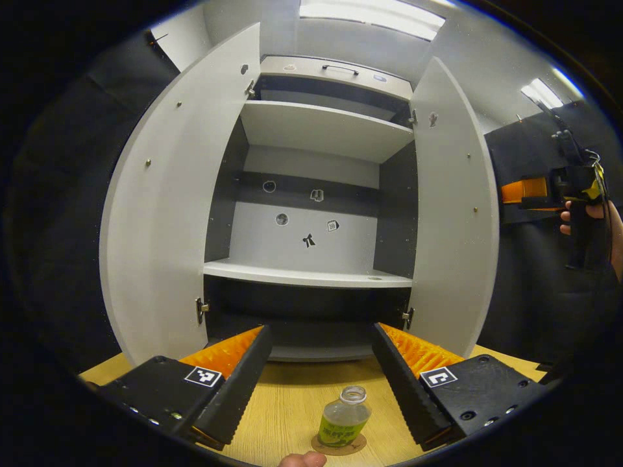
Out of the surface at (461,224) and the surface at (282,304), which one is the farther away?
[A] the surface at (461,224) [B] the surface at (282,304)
[B] the surface at (282,304)
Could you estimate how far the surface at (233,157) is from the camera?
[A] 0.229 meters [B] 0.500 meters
[B] 0.500 meters
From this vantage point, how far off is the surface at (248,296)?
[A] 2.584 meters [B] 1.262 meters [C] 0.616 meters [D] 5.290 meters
[C] 0.616 meters
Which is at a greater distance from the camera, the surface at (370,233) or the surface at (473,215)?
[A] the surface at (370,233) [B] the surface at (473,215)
[A] the surface at (370,233)
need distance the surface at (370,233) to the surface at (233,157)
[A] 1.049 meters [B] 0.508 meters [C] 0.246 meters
[B] 0.508 meters
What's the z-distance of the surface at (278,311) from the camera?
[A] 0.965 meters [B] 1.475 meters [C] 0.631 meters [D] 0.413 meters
[C] 0.631 meters
